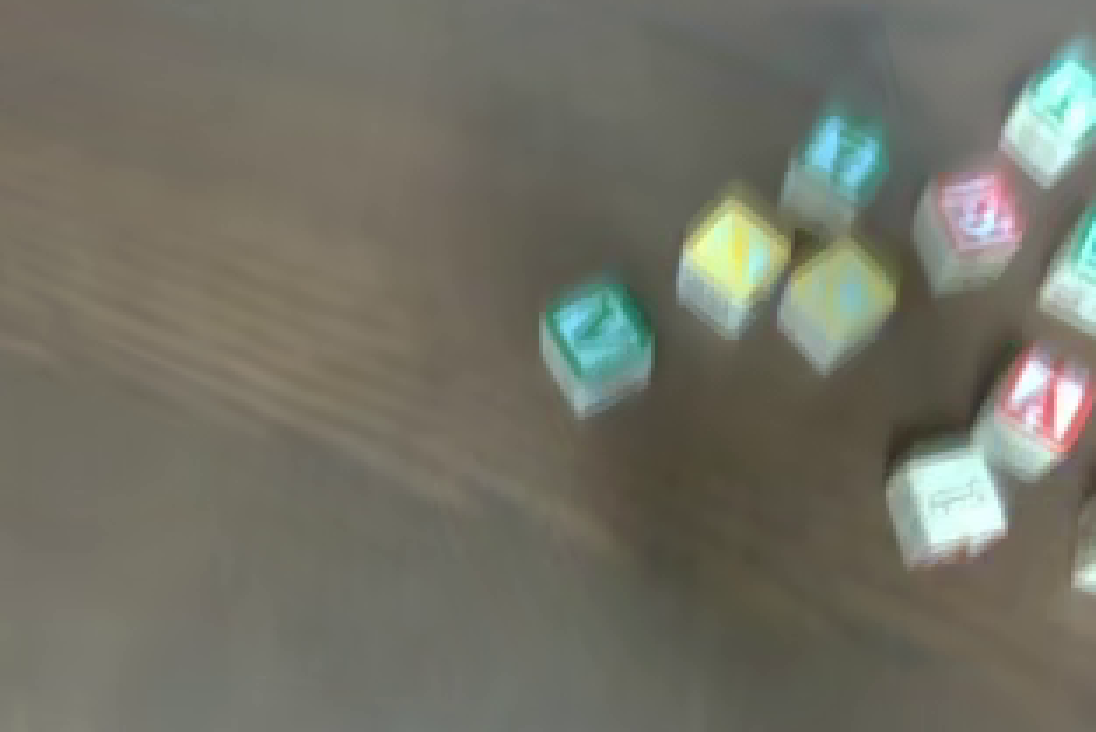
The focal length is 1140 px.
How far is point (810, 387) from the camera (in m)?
0.43
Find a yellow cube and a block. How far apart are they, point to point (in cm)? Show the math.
Yellow cube: pixel (740, 246), depth ≈ 41.4 cm
Block: pixel (600, 344), depth ≈ 39.6 cm
Gap in the image plane ≈ 6.2 cm
Depth gap = 41.4 - 39.6 = 1.8 cm
Straight-line distance = √(gap in the image plane² + depth gap²) = √(6.2² + 1.8²) = 6.5 cm
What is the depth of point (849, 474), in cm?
41.9
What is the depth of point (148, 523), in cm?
39.0
